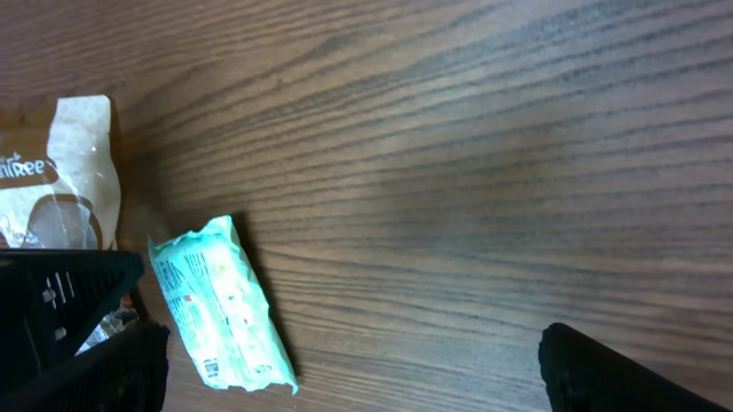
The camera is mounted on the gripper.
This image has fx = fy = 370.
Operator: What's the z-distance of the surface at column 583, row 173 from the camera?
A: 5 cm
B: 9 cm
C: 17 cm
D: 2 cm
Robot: C
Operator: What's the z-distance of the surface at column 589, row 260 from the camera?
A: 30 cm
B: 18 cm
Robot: B
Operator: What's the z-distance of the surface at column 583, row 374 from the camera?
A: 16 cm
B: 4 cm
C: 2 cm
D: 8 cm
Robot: D
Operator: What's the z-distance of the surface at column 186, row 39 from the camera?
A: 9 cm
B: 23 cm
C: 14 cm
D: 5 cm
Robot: B
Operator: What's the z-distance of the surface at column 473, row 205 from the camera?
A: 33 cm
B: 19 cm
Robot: B
